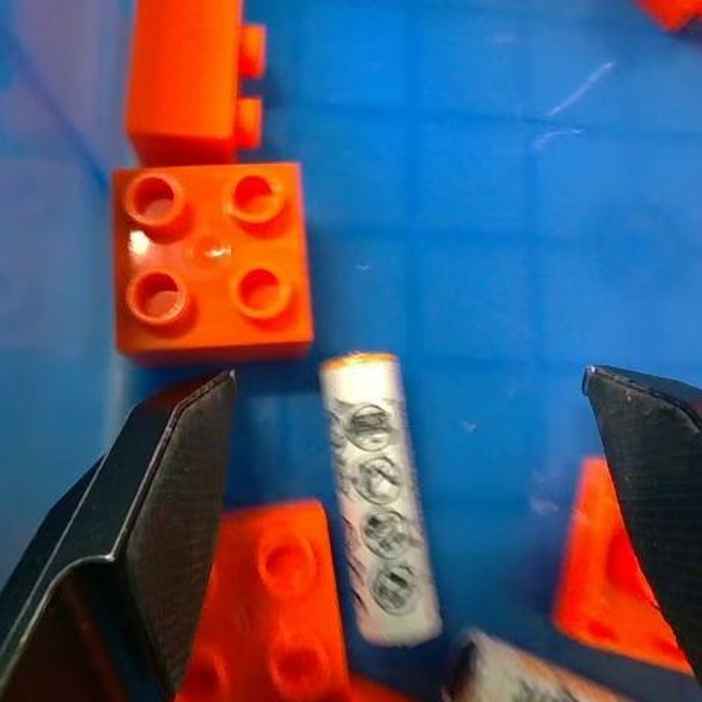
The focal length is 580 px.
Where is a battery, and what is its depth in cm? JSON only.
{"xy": [378, 496], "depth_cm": 9.9}
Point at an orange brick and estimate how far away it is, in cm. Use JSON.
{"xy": [211, 278], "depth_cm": 9.4}
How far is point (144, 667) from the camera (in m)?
0.06
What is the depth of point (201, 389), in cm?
8.7
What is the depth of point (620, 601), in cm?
9.7
